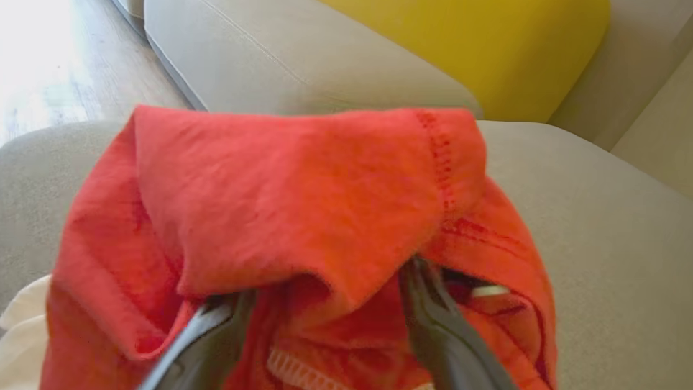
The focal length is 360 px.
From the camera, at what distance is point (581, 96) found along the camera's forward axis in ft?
3.242

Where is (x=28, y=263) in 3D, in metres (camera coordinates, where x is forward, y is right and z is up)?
(0.192, -0.187, -0.040)

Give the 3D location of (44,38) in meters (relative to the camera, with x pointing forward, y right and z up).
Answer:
(1.267, -1.149, 0.599)

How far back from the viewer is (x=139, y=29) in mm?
1355

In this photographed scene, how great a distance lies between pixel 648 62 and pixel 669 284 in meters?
0.778

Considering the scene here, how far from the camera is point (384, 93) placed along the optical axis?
2.218ft

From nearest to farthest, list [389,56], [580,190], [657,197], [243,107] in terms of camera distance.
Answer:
[580,190] < [657,197] < [243,107] < [389,56]

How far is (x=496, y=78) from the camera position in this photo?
86.1cm

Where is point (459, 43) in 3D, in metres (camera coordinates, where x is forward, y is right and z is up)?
(0.915, 0.283, 0.379)

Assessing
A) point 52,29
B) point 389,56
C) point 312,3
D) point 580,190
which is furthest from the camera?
point 52,29

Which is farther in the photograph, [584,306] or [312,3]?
[312,3]

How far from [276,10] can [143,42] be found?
33.33 inches

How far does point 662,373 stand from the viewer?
0.822 feet

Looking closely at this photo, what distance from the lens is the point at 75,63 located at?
1166mm

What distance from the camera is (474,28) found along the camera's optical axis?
887 mm

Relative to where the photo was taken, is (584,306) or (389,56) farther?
(389,56)

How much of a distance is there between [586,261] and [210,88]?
82.7 centimetres

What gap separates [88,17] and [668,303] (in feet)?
6.958

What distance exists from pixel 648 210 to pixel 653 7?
66.1 centimetres

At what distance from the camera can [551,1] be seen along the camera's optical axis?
78.7cm

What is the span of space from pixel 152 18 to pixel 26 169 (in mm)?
1135

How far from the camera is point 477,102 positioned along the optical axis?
32.67 inches

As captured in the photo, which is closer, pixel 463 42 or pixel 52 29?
pixel 463 42
